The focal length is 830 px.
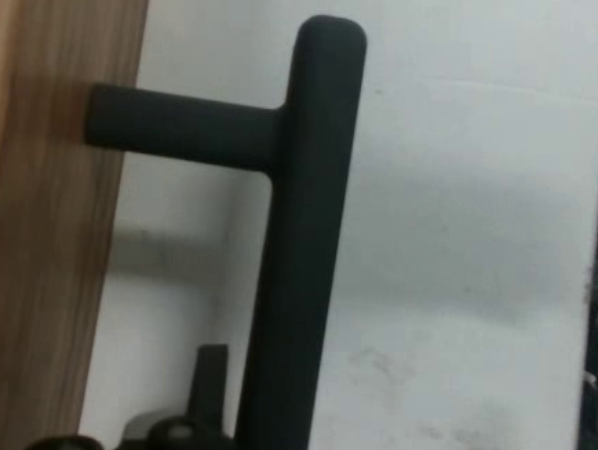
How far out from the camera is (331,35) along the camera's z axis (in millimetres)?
160

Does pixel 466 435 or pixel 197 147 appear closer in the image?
pixel 197 147

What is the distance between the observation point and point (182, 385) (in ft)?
0.807

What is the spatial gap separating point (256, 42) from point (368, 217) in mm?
62

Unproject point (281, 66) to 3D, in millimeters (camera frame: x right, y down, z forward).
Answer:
(-5, -48, 251)

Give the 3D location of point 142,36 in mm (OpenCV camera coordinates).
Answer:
(-46, -56, 245)

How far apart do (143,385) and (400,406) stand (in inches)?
3.00

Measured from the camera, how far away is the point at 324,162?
0.158m

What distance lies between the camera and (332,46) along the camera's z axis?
6.31 inches

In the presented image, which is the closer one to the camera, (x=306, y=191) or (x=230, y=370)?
(x=306, y=191)

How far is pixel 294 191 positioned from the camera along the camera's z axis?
0.521 feet

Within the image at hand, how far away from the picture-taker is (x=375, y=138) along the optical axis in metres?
0.251

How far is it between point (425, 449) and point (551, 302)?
58 mm

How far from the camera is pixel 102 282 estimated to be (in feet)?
0.790

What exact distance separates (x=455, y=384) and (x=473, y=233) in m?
0.045

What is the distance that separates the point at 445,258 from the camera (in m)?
0.252

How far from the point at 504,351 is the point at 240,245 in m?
0.085

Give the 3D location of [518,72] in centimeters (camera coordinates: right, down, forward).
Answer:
(6.6, -4.6, 25.5)

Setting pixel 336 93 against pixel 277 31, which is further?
pixel 277 31

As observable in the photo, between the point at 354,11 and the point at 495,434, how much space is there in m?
0.133

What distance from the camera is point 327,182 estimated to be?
0.522ft
